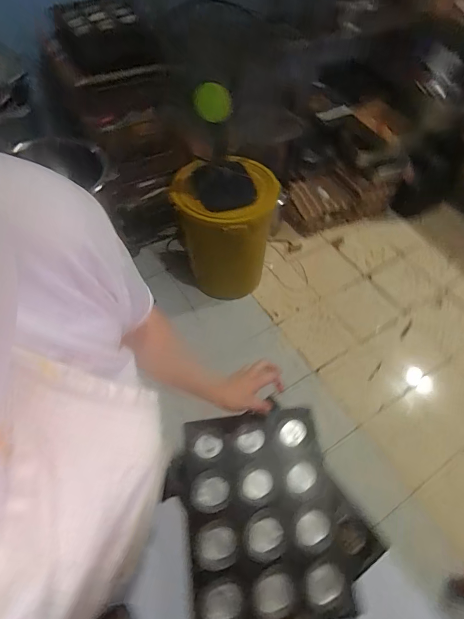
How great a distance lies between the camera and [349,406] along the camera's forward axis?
1.549 m

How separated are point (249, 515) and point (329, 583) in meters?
0.167

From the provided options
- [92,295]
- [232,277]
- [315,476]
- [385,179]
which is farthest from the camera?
[385,179]

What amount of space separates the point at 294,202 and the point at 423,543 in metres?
1.676

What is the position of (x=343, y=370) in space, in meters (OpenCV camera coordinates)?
(0.546, 0.298, 1.645)

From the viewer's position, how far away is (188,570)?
566 mm

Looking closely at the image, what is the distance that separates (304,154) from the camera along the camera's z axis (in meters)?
2.174

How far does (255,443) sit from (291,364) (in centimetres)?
103.1

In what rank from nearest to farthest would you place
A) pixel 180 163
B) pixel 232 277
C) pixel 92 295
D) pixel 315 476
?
pixel 92 295 < pixel 315 476 < pixel 180 163 < pixel 232 277

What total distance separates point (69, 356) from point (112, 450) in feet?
0.280

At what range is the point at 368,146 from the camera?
2.008m

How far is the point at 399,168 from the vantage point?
2052 mm

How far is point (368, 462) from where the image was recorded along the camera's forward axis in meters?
1.388

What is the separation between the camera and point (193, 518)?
606 mm

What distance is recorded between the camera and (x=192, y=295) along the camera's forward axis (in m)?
1.882

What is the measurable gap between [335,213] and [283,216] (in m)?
0.311

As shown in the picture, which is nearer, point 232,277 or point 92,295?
point 92,295

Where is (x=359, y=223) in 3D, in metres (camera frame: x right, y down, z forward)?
(0.812, -0.536, 2.188)

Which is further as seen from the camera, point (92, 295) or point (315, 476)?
point (315, 476)

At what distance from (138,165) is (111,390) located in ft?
5.575

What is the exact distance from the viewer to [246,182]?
1.437m

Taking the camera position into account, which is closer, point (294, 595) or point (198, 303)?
point (294, 595)

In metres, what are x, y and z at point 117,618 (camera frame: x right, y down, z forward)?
(-0.167, 0.452, 0.495)
